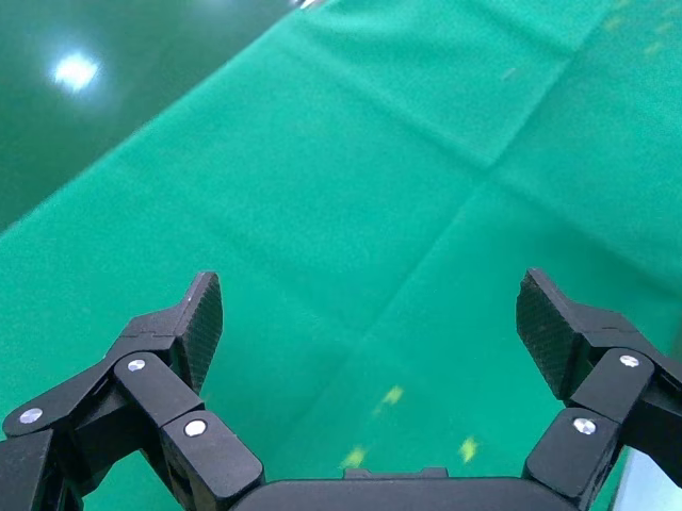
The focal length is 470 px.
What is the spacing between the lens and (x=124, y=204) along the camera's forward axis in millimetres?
474

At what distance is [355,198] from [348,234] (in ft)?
0.155

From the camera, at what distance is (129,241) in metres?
0.462

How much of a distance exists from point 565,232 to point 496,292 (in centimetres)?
13.5

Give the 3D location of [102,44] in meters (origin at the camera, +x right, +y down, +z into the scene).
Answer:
(-0.279, -0.248, 0.540)

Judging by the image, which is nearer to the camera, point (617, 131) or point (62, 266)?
point (62, 266)

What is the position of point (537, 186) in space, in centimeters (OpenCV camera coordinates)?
(25.3, -8.8, 59.7)

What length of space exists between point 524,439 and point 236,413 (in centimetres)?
28.8

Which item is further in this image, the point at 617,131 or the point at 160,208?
the point at 617,131

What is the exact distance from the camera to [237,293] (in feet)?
1.527

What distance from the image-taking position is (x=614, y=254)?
1.882 ft

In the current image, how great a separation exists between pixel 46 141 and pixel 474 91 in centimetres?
53.0

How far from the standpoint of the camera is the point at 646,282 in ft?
1.846

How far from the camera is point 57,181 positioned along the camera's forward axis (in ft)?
1.535

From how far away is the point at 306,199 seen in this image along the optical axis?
1.708 feet

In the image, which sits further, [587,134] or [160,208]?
[587,134]

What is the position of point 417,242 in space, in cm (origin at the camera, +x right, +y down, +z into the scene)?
(8.7, -1.5, 52.9)

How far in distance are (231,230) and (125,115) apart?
180 millimetres

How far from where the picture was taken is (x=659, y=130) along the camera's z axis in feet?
2.269

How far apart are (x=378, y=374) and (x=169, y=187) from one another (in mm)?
292

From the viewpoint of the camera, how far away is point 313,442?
428 mm
